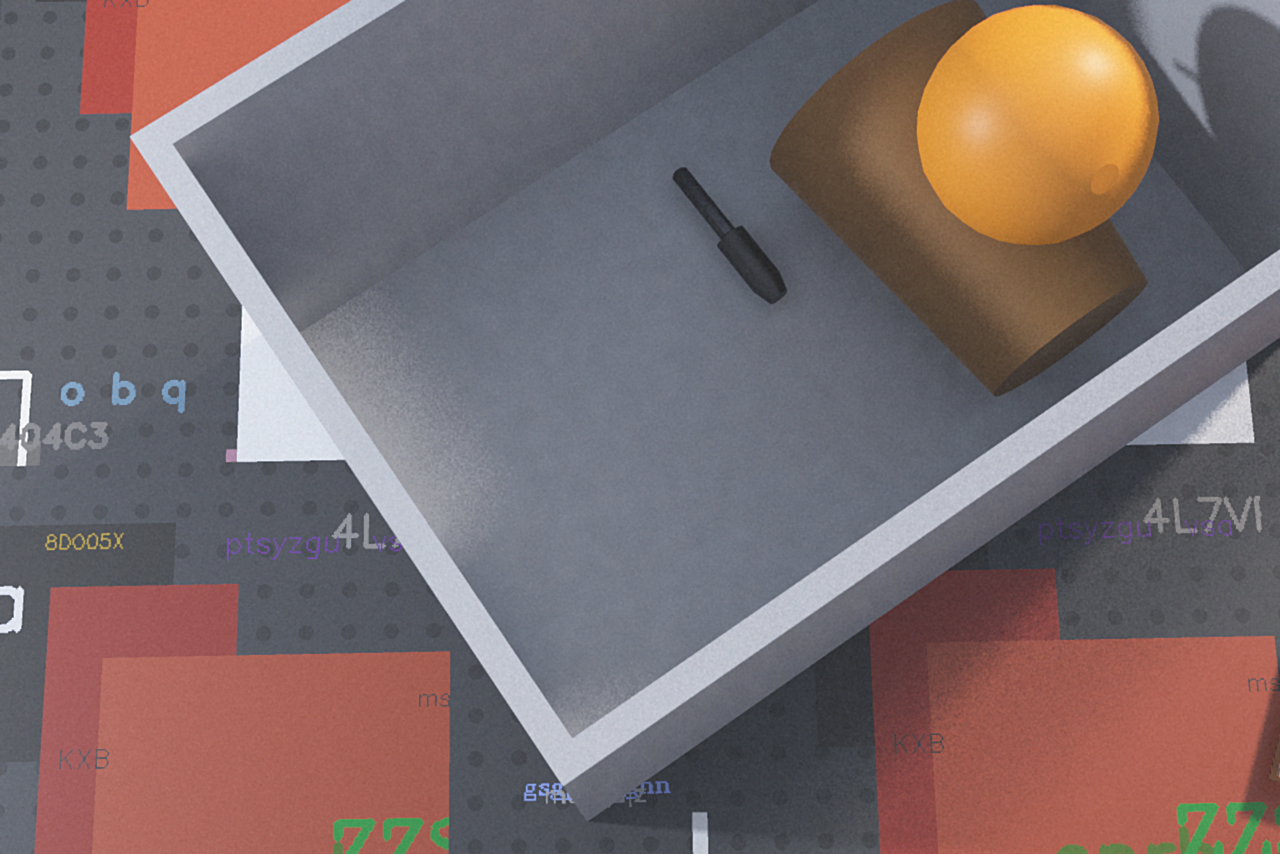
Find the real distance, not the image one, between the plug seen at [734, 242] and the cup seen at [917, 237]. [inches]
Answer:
3.1 inches
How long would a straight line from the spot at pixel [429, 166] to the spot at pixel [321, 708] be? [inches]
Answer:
Roughly 7.1 inches in a straight line.
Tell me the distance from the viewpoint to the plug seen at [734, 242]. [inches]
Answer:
25.3 inches from the camera.
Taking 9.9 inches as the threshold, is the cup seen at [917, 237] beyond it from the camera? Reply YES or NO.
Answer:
YES.
